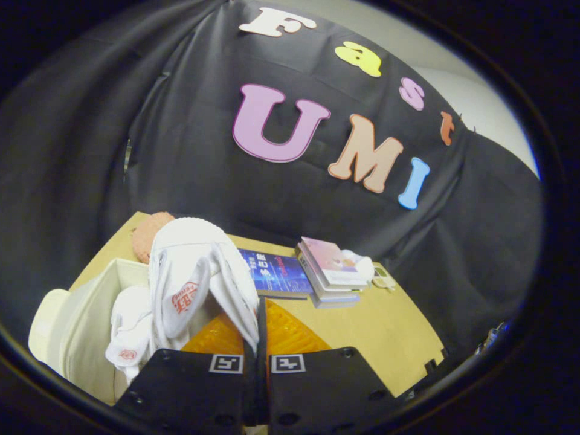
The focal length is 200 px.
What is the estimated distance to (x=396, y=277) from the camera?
1086 mm

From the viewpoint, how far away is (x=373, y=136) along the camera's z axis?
747 mm

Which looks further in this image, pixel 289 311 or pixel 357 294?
pixel 357 294

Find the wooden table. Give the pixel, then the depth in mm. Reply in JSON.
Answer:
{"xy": [386, 338], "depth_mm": 410}

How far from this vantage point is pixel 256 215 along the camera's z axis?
76.8cm

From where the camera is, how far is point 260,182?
71.7 centimetres

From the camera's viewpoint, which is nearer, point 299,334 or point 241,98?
point 299,334

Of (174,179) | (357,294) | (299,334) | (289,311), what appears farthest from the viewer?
(174,179)

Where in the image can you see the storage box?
[87,329]

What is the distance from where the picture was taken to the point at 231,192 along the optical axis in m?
0.702

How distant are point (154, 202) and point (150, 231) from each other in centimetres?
36.5

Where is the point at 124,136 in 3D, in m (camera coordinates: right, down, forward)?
(-0.525, -0.321, 0.427)

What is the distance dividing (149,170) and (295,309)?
0.705 meters

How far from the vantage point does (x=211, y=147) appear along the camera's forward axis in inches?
23.97

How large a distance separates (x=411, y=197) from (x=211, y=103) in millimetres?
1056

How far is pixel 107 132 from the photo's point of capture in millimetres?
342

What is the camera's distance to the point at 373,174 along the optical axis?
82.6 centimetres

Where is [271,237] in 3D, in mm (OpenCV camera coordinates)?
(-76, 94, 827)

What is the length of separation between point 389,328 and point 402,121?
99.3 centimetres
